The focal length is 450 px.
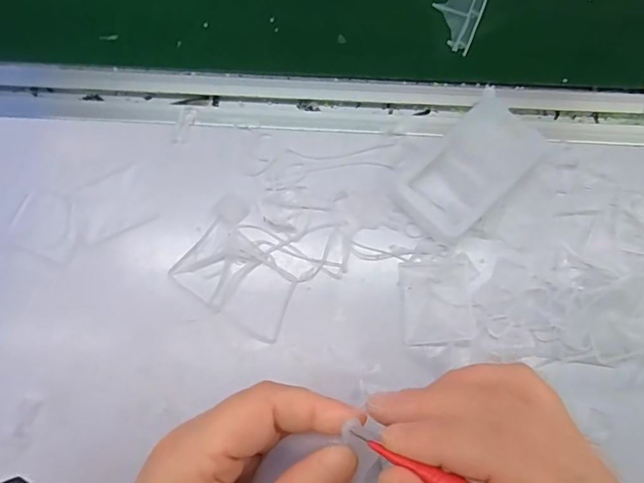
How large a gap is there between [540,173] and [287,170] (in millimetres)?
166

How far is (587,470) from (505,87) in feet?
0.869

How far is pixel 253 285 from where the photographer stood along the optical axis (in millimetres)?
294

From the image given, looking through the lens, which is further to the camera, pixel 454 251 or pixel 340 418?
pixel 454 251

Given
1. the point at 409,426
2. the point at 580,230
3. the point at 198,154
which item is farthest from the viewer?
the point at 198,154

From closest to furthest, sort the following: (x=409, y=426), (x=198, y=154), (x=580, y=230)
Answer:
1. (x=409, y=426)
2. (x=580, y=230)
3. (x=198, y=154)

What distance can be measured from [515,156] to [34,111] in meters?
0.339

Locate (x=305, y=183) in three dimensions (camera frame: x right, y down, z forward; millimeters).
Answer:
(-10, -38, 304)

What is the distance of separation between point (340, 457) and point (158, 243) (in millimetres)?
197

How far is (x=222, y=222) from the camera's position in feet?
1.002

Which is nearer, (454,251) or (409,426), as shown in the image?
(409,426)

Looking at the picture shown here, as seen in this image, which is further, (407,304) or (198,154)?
(198,154)

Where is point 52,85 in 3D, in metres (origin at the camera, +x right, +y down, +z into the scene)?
(-0.199, -0.116, 0.357)

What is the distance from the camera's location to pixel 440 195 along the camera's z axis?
277mm

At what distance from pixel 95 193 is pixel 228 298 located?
0.117 metres

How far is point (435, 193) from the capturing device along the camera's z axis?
27.8 centimetres

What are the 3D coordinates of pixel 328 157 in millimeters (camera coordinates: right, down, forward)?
(5, -57, 308)

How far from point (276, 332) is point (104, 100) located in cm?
21.4

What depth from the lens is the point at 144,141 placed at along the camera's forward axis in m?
0.323

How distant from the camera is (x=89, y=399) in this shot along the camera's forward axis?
28.6 cm

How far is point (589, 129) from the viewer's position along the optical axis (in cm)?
30.2

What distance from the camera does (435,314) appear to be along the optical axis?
27.4 centimetres

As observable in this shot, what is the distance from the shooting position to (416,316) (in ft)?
0.907
